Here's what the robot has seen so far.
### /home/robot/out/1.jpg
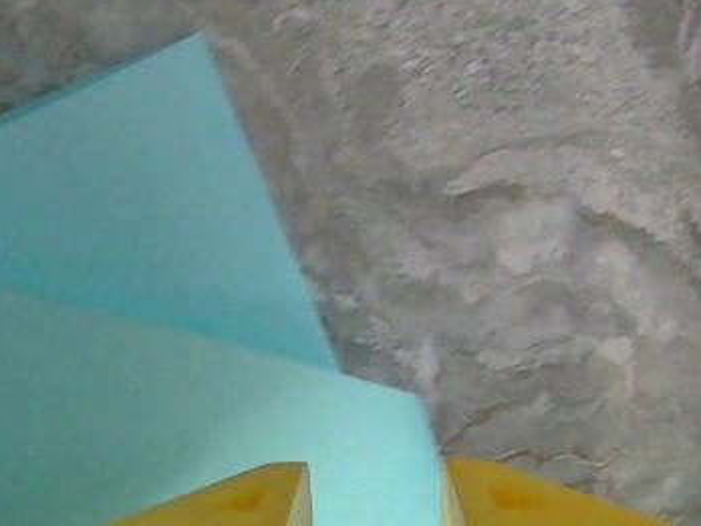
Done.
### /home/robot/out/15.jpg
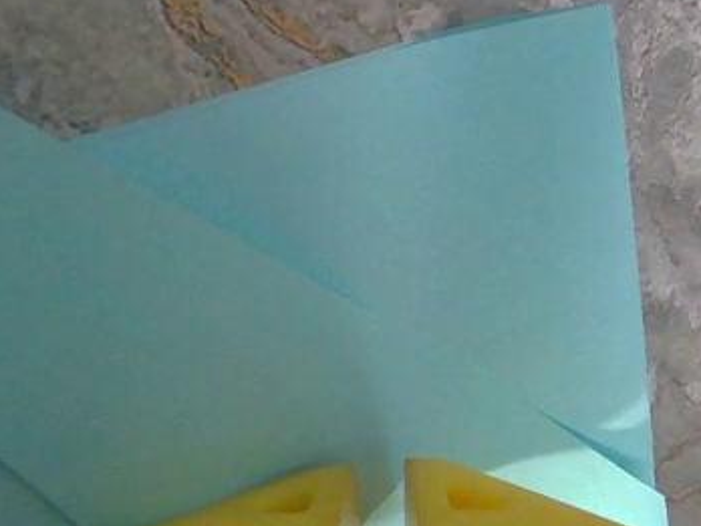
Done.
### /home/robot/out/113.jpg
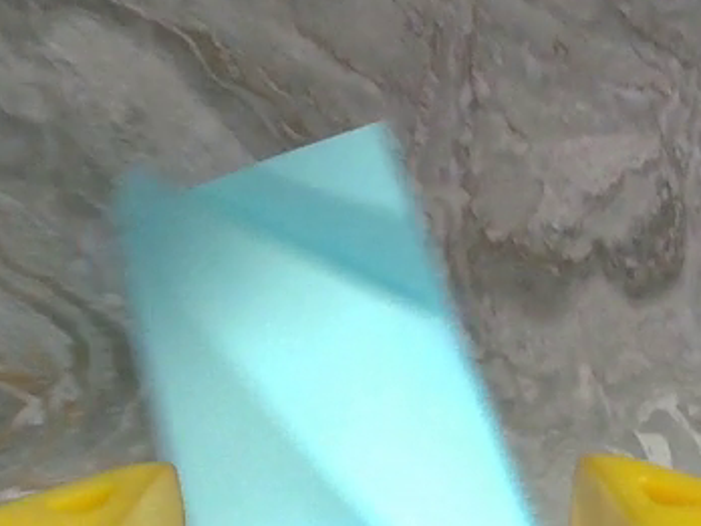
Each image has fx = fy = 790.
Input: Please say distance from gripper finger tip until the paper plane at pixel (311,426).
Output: Around 12 centimetres
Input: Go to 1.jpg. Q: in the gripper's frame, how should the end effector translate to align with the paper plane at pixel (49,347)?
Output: Left by 4 centimetres / up by 1 centimetre
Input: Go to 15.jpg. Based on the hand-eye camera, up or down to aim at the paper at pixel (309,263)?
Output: Up
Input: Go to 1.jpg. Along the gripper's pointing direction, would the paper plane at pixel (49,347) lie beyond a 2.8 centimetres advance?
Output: No
